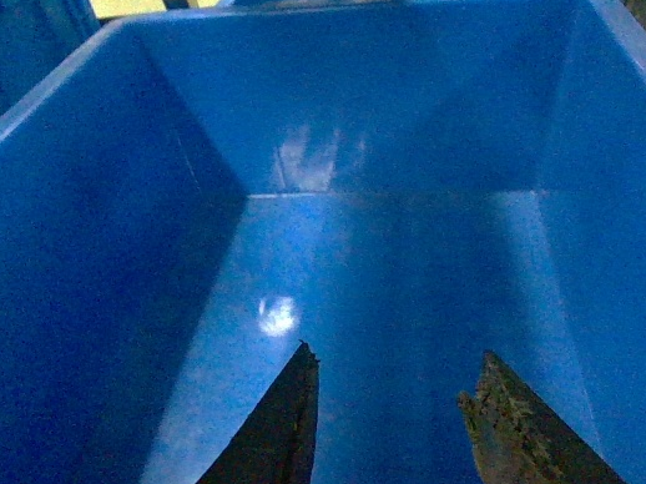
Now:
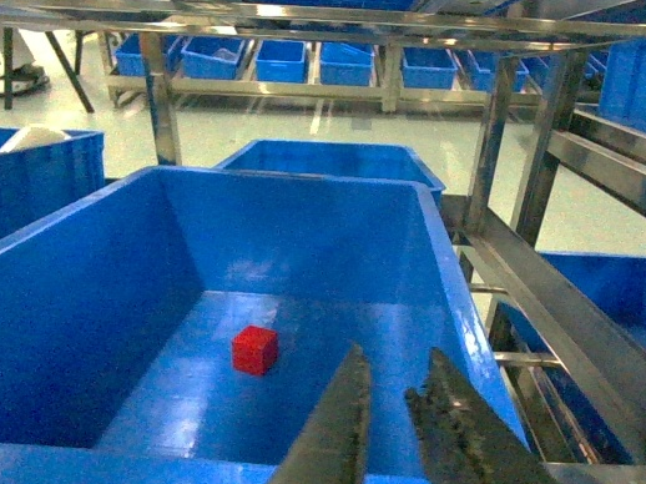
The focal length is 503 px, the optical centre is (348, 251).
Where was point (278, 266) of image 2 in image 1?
[350, 147]
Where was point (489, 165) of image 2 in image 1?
out of view
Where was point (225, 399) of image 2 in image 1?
hidden
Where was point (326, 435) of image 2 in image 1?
on the gripper
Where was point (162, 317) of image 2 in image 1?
[197, 250]
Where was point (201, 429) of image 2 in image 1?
hidden
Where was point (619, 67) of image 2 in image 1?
out of view
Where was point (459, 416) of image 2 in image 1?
on the gripper
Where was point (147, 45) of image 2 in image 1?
out of view
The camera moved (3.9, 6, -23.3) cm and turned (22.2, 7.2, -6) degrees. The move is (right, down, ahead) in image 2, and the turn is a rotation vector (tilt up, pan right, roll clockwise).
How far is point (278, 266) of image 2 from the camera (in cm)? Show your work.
In image 1: (350, 147)
Lens distortion: small
Corrected for the turn = (350, 147) rotated by (-22.2, -7.2, 6) degrees = (286, 342)
Disparity in y = 342 - 266 = 76 px
Pixels from centre = 342 - 251 = 91 px
Depth = (focal length * move down - pixels from centre * move ahead) / disparity = (503 * 6 - 91 * (-23.3)) / 76 = (3018 - (-2120.3)) / 76 = 5138.3 / 76 = 67.6 cm
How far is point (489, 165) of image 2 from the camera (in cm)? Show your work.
In image 1: out of view, so can't triangulate
Estimated depth ~ 101.6 cm
